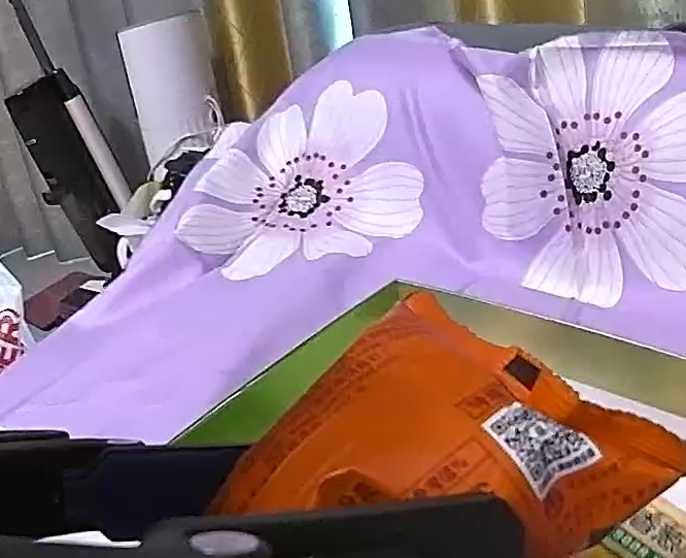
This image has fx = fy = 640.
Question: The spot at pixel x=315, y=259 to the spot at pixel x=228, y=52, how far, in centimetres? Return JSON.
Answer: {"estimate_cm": 80.3}

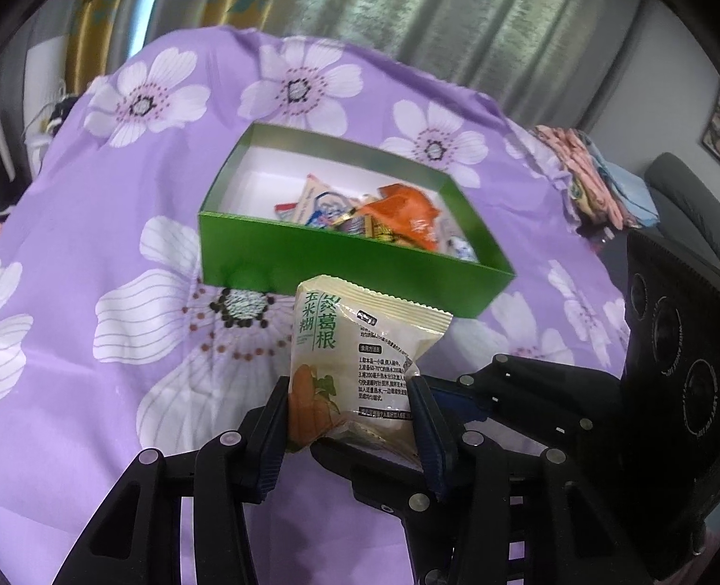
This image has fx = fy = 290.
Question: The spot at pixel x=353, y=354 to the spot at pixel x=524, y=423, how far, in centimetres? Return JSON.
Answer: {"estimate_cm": 8.5}

